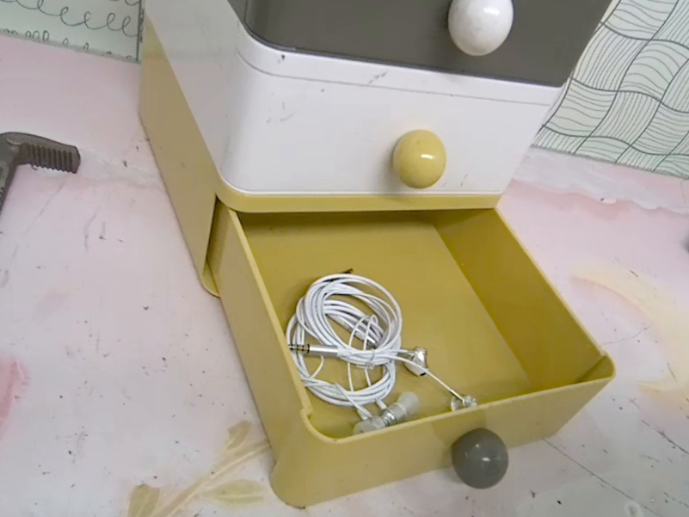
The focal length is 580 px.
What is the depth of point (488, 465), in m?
0.29
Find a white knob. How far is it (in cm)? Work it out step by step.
Pixel: (479, 12)
Edges: (448, 17), (513, 17)
Apparent size = 513 - 448 = 65 px
Real size ≈ 2.8 cm
Depth = focal length × real size / apparent size = 580 × 2.8 / 65 = 25.0 cm
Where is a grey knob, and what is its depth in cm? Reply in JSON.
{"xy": [479, 450], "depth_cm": 29.0}
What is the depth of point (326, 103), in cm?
27.7
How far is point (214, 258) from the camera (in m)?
0.34
